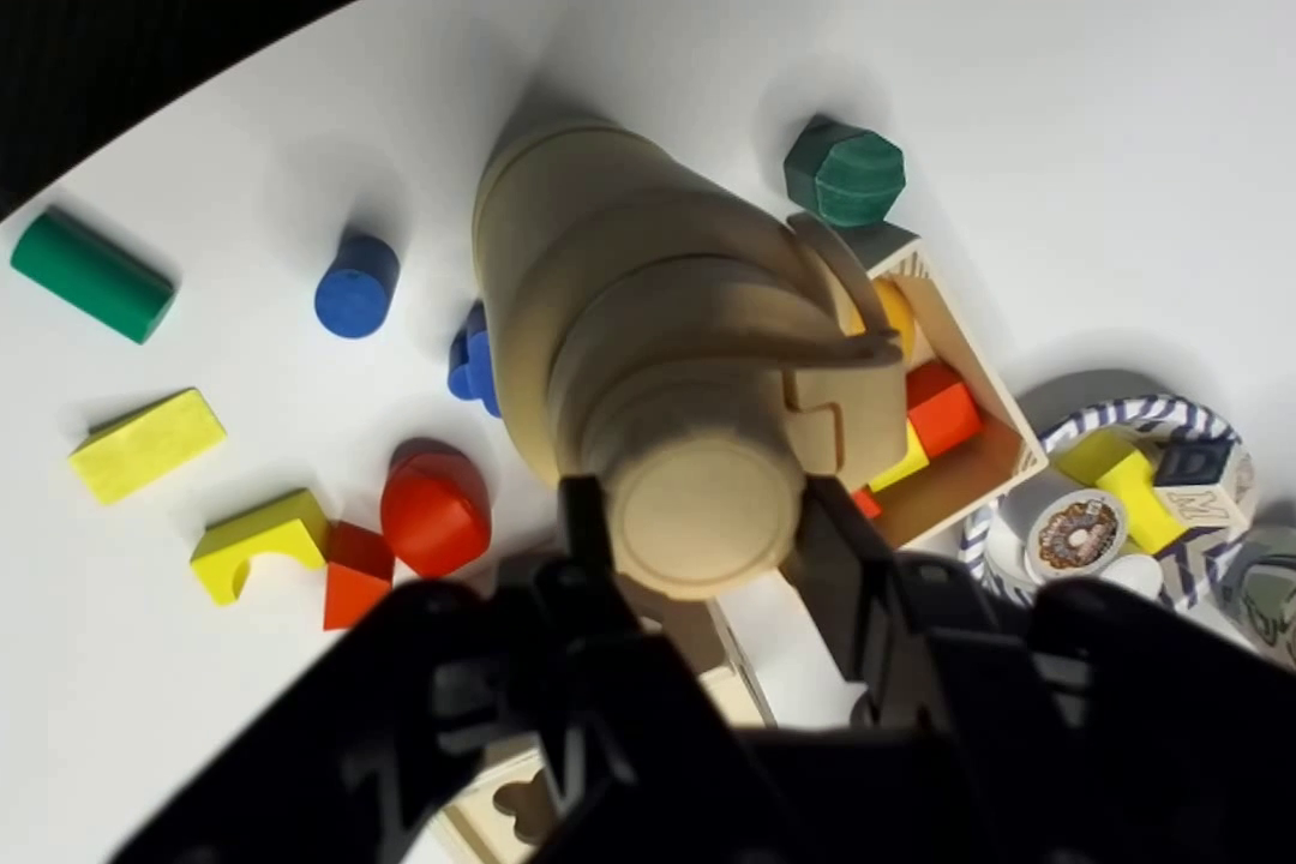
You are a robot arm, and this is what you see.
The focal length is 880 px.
Actual length of the yellow block located at (162, 436), please.
7.1 cm
Tell me if the dark green block located at (66, 256) is wider than 1 cm. Reply YES or NO.
YES
Can I get the width of the yellow block located at (162, 436)?
3.3 cm
depth of the dark green block located at (66, 256)
38.0 cm
How far does the camera sit from the beige bottle?
16.6 cm
